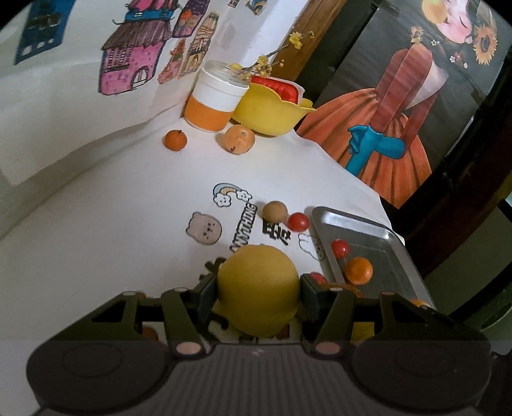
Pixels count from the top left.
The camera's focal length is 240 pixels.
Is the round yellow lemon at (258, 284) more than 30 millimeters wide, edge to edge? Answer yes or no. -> Yes.
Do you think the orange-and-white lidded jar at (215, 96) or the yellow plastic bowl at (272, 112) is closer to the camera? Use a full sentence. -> Of the two, the orange-and-white lidded jar at (215, 96) and the yellow plastic bowl at (272, 112), the one nearest the camera is the orange-and-white lidded jar.
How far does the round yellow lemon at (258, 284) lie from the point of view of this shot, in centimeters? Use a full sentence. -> The round yellow lemon at (258, 284) sits 13.2 centimeters from the camera.
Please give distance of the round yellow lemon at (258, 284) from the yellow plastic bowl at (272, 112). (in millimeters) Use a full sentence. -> distance from the round yellow lemon at (258, 284) to the yellow plastic bowl at (272, 112) is roughly 352 millimeters
